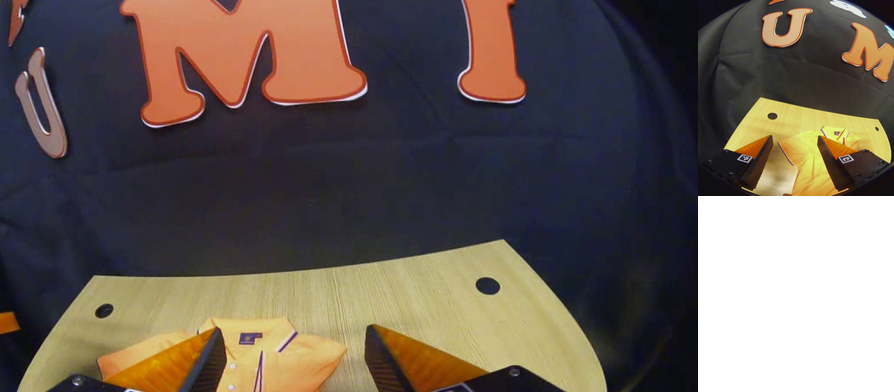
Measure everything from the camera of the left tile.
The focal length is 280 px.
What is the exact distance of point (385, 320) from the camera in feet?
1.42

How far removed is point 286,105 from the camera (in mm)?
380

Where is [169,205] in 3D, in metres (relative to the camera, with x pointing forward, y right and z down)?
(0.438, -0.329, 0.017)

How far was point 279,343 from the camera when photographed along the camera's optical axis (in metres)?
0.37

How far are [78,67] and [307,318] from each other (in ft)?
2.21

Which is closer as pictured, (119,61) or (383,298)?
(119,61)

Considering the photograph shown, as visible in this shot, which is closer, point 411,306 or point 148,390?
point 148,390

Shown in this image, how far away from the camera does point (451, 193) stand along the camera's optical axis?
0.52 m

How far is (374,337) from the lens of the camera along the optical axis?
128mm

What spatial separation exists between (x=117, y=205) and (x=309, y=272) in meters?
0.44

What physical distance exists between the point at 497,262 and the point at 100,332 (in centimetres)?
88.6

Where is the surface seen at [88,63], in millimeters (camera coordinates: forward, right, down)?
(258, -412, -277)

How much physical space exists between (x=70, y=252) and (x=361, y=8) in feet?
2.87

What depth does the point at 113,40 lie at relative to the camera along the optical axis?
254mm

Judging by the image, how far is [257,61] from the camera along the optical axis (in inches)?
13.10

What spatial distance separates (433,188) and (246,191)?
33.3 cm

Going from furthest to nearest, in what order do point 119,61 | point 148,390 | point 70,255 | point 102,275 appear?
point 102,275, point 70,255, point 119,61, point 148,390

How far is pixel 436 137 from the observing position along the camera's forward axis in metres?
0.45

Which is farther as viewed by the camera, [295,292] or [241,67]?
[295,292]

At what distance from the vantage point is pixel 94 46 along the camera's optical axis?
0.25 metres

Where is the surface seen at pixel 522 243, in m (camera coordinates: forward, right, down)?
(0.650, 0.492, 0.131)

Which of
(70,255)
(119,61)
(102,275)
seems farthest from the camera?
(102,275)

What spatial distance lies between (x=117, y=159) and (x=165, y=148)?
0.362ft
